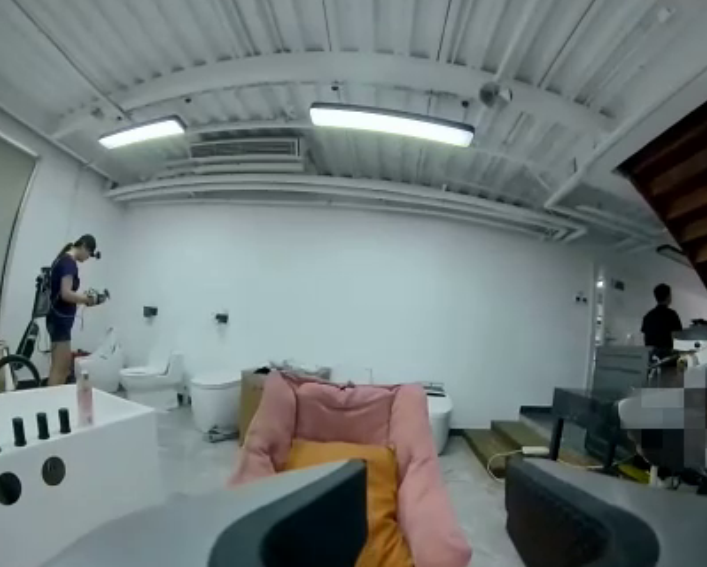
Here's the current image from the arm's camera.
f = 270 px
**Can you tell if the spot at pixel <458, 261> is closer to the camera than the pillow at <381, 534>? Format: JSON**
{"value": false}

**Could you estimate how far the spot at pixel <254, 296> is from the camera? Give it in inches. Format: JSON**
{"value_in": 122.9}

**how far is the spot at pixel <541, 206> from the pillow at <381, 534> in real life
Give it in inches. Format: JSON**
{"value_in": 124.6}

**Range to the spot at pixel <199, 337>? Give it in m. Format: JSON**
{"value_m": 3.128}

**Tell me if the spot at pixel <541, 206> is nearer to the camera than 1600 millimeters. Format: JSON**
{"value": false}

